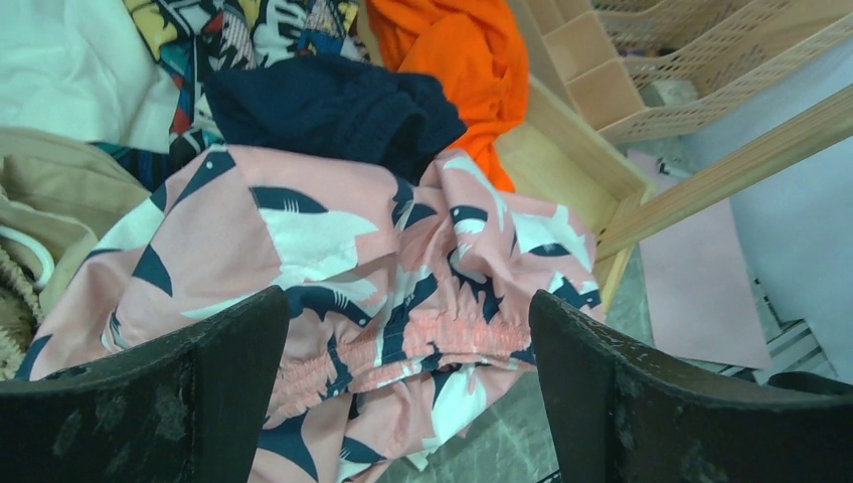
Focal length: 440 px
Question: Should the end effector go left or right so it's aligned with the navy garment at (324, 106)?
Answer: left

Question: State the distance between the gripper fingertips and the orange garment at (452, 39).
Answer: approximately 15.3 inches

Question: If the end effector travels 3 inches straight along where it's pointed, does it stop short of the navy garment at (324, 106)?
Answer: yes

